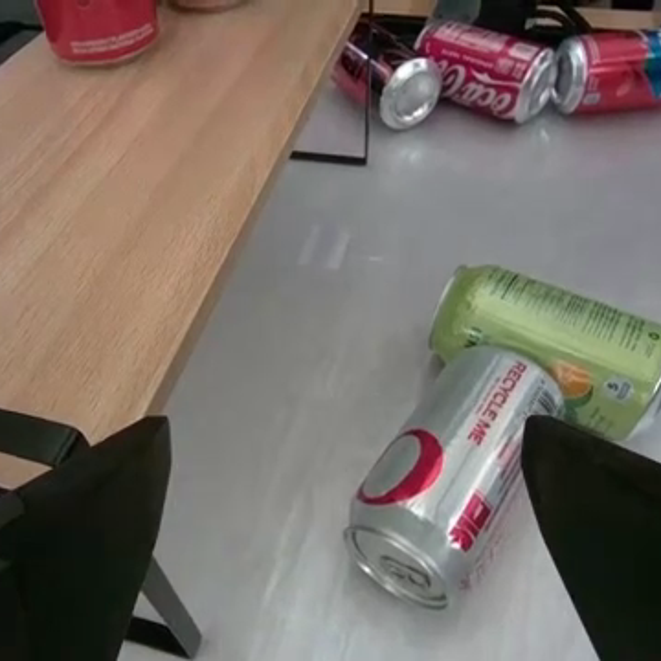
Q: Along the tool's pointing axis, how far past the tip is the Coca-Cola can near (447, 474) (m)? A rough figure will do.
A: 0.12 m
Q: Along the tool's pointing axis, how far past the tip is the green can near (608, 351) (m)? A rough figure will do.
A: 0.18 m
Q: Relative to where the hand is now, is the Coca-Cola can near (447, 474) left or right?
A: right
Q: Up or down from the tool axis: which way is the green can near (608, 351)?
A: down
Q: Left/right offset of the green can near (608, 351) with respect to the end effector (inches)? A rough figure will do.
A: 6 in right
